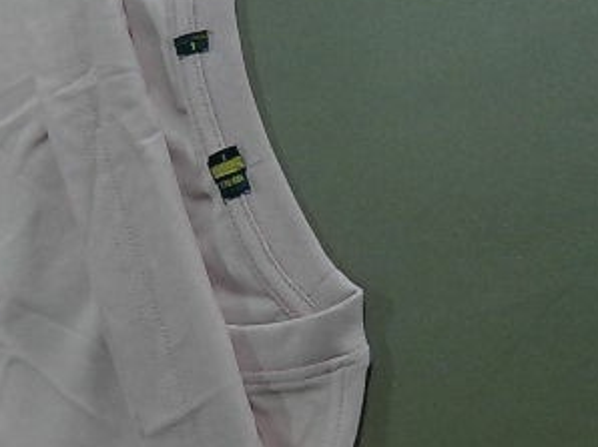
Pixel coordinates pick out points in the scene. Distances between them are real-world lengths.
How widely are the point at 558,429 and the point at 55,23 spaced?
23.3 cm

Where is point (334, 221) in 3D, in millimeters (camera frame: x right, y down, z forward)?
(12, -1, 319)

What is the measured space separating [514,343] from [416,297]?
35 mm

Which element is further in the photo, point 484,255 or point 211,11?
point 211,11

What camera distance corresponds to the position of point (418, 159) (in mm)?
313

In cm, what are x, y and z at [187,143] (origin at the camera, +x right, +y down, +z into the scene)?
(-4.0, -2.9, 33.7)

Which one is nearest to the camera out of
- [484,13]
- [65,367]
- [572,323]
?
[572,323]

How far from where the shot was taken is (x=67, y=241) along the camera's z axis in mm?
343

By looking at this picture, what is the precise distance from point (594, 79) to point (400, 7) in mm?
70

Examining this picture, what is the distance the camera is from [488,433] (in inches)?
11.56

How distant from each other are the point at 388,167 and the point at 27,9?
0.505 ft

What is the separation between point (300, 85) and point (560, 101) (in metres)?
0.09

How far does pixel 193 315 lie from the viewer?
1.050 ft

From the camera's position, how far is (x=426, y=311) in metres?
0.30

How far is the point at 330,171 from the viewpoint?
1.055 feet

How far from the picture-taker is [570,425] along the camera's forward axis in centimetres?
28.7

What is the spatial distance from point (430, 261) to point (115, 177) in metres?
0.12

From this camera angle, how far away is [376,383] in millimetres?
307

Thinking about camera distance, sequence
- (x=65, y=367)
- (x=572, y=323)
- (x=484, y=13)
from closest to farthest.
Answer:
(x=572, y=323)
(x=484, y=13)
(x=65, y=367)

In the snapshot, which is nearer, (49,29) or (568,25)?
(568,25)

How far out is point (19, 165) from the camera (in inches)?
13.92

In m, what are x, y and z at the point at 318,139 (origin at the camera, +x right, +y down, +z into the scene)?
(0.007, -0.029, 0.324)
